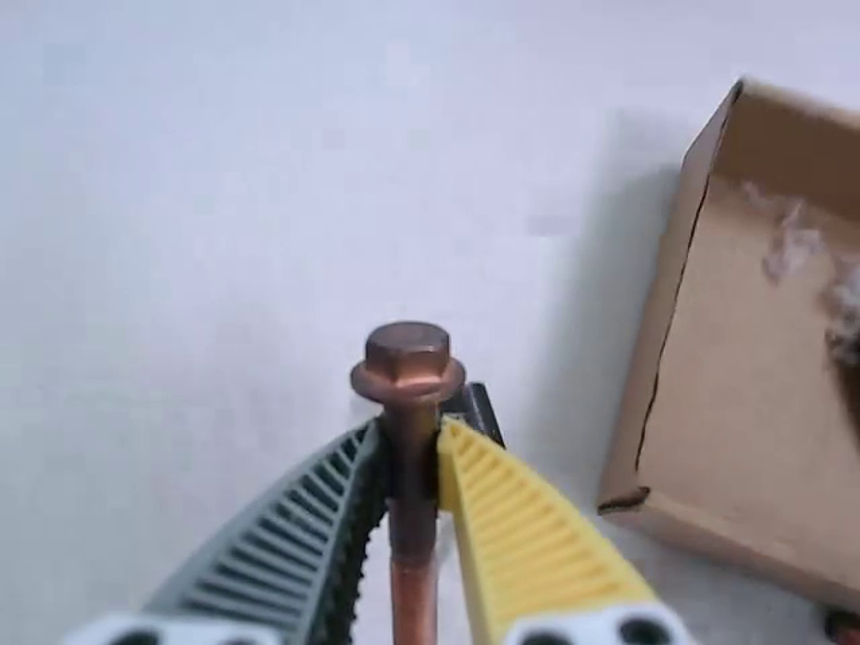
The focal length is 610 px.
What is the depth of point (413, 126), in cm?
27.8
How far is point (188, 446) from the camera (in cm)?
20.6
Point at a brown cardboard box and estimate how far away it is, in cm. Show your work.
Position in the image: (733, 464)
Opposite edges: (727, 561), (838, 111)
Span in pixels = sqrt((838 - 727)^2 + (561 - 111)^2) = 463 px
True span: about 16.9 cm
Distance = focal length * true span / span in pixels = 610 * 16.9 / 463 = 22.3 cm
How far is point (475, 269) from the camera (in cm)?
24.9
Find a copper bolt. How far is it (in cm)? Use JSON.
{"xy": [407, 372], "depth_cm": 11.7}
